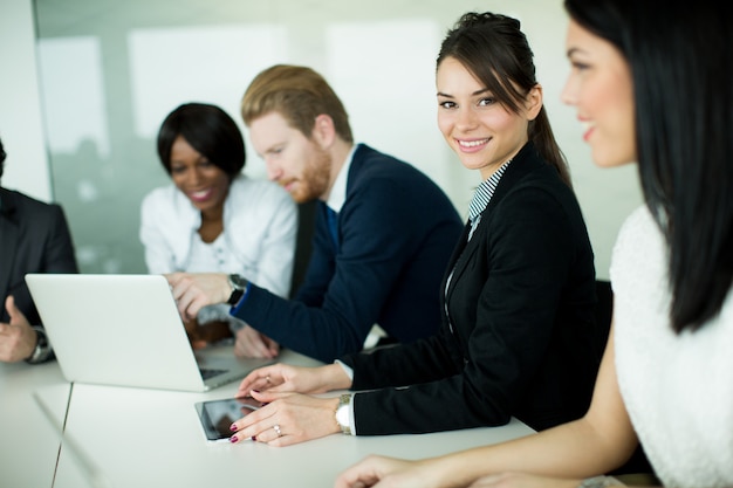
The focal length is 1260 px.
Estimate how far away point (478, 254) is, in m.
2.037
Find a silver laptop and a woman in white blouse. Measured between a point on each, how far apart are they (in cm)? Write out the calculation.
Silver laptop: pixel (127, 332), depth: about 223.0 cm
Woman in white blouse: pixel (218, 220), depth: about 307.5 cm
Gap in the image plane: about 22.4 cm
Depth gap = 307.5 - 223.0 = 84.5 cm
Distance = sqrt(gap in the image plane^2 + depth gap^2) = sqrt(22.4^2 + 84.5^2) = 87.4 cm
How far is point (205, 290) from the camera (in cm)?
233.5
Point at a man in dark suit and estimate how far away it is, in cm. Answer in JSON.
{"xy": [351, 229], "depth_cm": 248.8}
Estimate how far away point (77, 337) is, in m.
2.299
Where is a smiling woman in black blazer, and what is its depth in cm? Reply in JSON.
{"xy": [481, 283], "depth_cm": 203.8}
